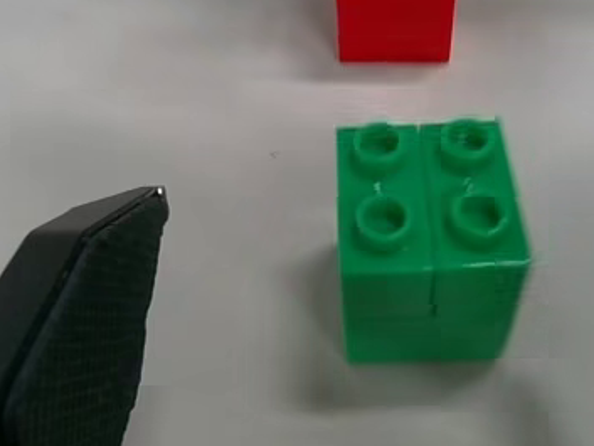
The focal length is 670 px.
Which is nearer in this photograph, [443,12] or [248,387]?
[248,387]

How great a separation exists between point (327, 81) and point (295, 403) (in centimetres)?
9.0

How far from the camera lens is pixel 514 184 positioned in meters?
0.11

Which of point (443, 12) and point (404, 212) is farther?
point (443, 12)

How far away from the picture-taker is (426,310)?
0.11 meters

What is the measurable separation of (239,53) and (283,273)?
0.248ft

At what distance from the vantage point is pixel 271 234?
14.6 centimetres

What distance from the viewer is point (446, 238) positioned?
0.11m

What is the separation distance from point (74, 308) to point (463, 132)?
78mm

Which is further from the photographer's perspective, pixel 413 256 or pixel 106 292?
pixel 413 256

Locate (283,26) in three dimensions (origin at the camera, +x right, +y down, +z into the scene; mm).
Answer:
(-4, -58, 192)

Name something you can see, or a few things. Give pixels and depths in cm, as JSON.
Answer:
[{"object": "green cube", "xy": [433, 239], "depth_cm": 10.9}]

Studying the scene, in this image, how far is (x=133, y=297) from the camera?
0.292 ft

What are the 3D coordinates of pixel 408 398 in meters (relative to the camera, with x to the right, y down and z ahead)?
(0.021, 0.032, 0.124)

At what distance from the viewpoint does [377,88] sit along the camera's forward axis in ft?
0.57

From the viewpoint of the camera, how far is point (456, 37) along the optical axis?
0.609 feet

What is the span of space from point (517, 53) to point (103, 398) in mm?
149

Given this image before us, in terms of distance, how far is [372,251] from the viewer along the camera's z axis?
0.11 m
